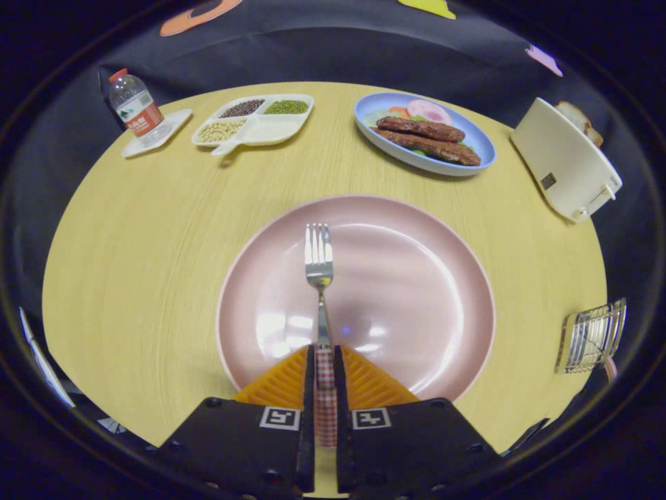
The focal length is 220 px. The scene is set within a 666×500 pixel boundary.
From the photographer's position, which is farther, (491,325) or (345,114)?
(345,114)

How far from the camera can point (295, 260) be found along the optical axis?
166 mm

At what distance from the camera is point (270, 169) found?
217mm

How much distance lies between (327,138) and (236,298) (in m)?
0.232

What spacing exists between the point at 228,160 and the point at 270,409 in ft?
0.881

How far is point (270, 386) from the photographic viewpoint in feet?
0.280

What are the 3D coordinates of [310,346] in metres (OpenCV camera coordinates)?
(-0.015, 0.073, 0.135)

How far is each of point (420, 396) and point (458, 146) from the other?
0.296m

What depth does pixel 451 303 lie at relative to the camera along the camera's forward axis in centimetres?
15.6

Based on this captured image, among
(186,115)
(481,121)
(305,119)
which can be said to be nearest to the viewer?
(305,119)

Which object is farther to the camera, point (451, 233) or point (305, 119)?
point (305, 119)

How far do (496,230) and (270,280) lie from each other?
0.240 metres

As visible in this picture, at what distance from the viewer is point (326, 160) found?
227 millimetres

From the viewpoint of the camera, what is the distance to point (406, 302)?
15.9 centimetres

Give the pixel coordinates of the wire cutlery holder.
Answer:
(590,337)

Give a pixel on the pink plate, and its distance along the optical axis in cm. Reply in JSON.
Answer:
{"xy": [410, 278], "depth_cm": 16.7}

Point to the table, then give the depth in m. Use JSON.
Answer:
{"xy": [146, 243], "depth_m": 0.172}

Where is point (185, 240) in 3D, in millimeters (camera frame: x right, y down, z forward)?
(-138, -11, 176)

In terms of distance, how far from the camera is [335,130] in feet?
0.841

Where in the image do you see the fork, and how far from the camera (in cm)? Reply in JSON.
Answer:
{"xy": [319, 261], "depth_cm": 16.5}

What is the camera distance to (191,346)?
0.137 meters
